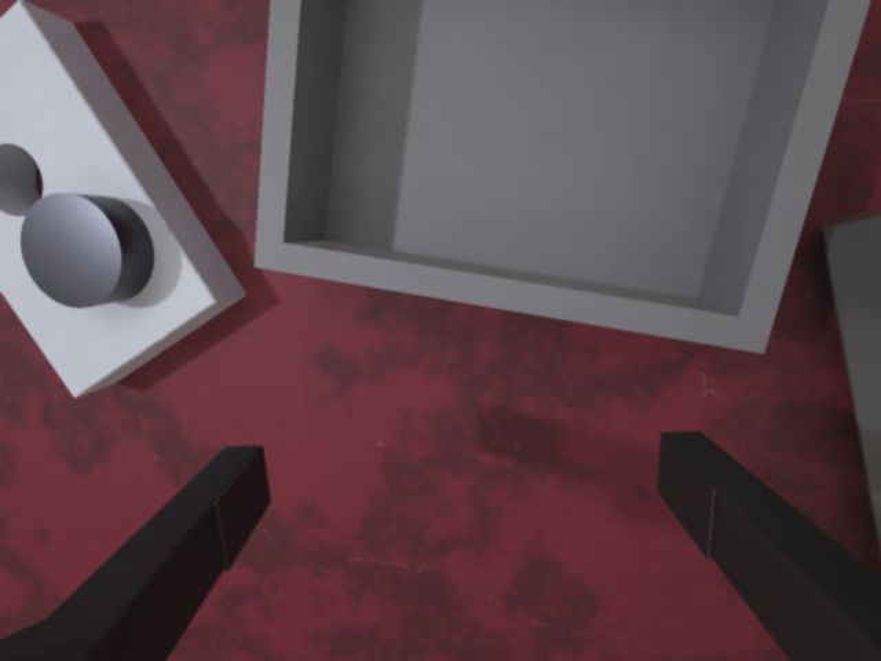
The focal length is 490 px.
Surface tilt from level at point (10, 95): 0 deg
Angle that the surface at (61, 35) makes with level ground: 90 deg
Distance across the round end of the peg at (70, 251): 3 cm
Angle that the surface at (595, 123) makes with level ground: 0 deg
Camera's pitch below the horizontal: 75 deg
